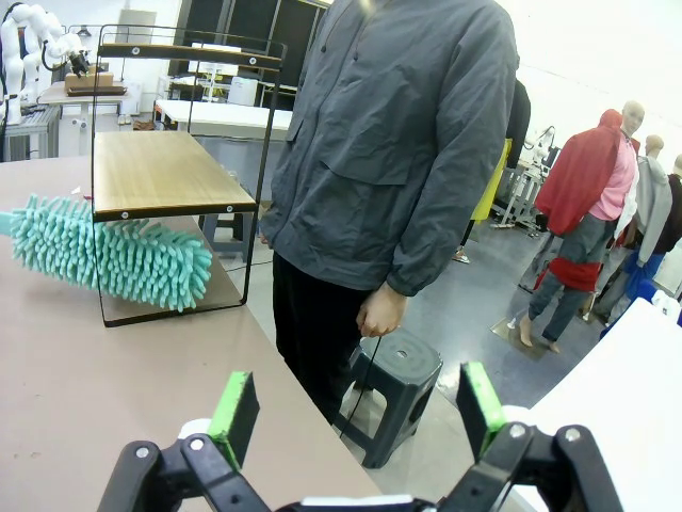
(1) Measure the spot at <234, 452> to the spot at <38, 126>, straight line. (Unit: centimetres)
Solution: I'd say 247.3 cm.
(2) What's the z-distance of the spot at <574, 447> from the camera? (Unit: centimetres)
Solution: Estimated at 7.9 cm.
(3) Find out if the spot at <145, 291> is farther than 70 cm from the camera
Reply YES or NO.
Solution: NO
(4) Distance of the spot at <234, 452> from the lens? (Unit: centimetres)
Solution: Approximately 10.7 cm.
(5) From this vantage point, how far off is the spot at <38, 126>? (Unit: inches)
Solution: 64.2 in, roughly.
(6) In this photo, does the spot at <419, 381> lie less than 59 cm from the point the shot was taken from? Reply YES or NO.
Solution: NO
